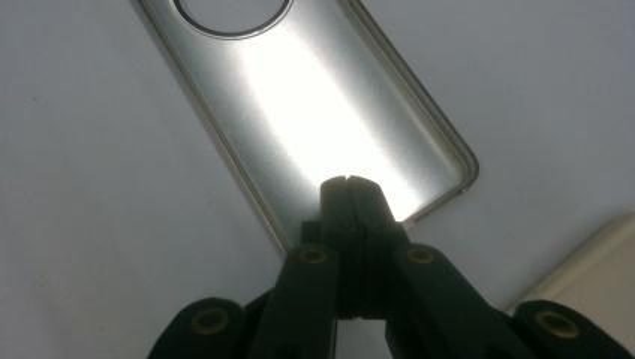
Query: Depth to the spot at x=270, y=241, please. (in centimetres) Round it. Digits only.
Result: 12
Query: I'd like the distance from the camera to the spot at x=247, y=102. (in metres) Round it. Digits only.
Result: 0.14
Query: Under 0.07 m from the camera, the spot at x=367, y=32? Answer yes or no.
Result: No.
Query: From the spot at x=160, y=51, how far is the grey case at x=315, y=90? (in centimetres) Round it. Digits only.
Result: 7
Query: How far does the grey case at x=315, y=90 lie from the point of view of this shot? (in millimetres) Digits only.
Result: 137
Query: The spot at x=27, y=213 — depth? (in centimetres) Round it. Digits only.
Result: 12
